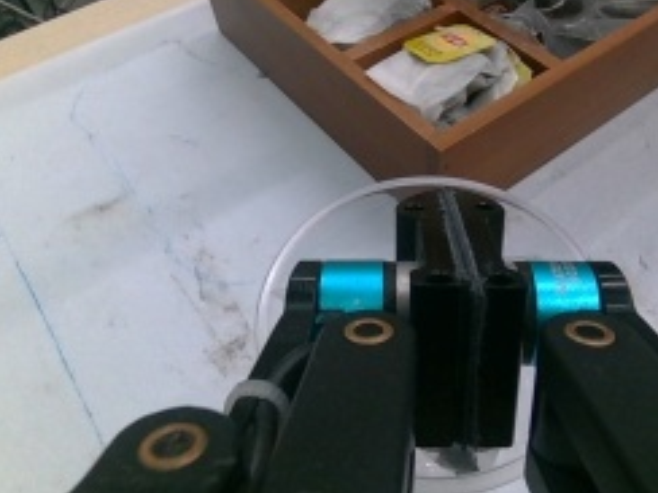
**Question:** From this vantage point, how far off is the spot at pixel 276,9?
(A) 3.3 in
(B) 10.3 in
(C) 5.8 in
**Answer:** (B)

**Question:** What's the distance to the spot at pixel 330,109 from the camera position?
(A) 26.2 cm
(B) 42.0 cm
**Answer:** (A)

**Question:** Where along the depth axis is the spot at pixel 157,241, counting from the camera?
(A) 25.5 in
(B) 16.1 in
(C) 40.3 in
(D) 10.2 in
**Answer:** (D)

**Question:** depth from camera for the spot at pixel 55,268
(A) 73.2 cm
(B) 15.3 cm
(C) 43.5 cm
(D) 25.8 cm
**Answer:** (D)

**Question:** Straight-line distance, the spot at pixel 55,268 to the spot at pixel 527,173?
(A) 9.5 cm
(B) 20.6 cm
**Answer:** (B)

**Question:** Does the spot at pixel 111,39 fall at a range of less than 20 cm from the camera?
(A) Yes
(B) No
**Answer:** (B)

